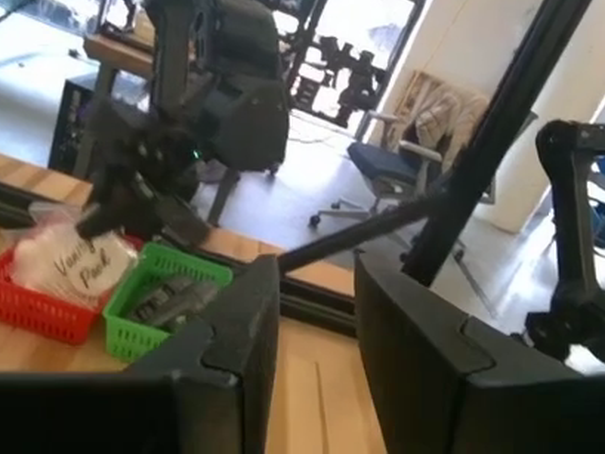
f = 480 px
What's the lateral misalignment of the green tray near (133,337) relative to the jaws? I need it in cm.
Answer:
15.2 centimetres to the left.
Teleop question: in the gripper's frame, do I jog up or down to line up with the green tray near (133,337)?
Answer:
Down.
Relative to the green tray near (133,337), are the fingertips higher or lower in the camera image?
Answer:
Higher.
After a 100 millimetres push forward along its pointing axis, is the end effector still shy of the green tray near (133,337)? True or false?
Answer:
True.
